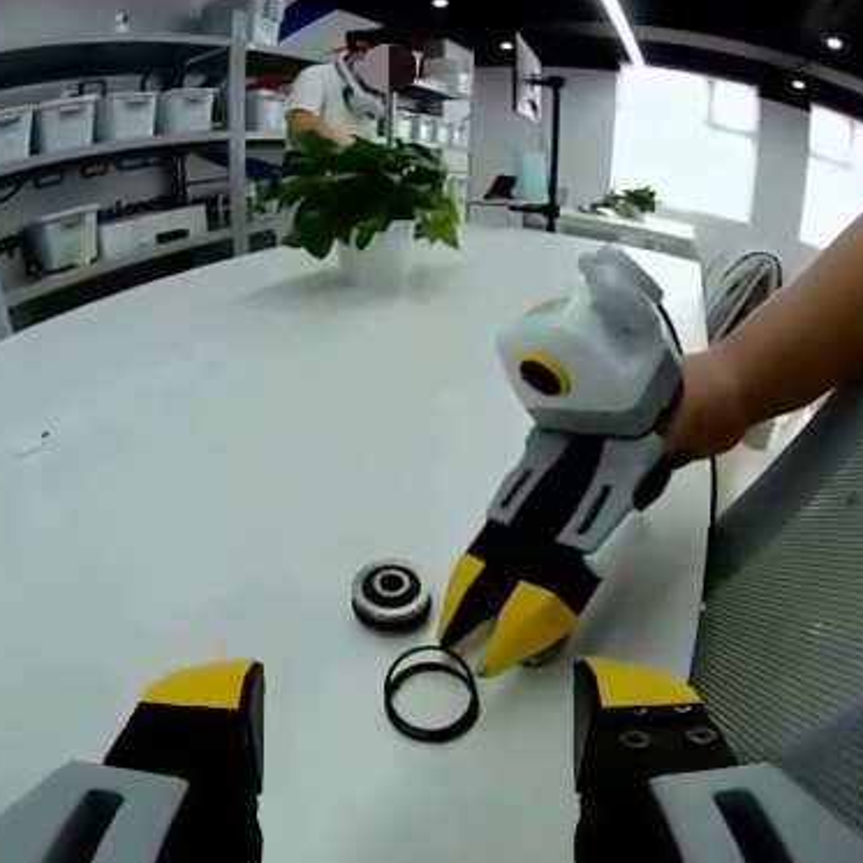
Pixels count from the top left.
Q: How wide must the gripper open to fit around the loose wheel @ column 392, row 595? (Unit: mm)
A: 43 millimeters
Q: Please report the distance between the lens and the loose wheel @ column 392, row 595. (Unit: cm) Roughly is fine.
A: 24 centimeters
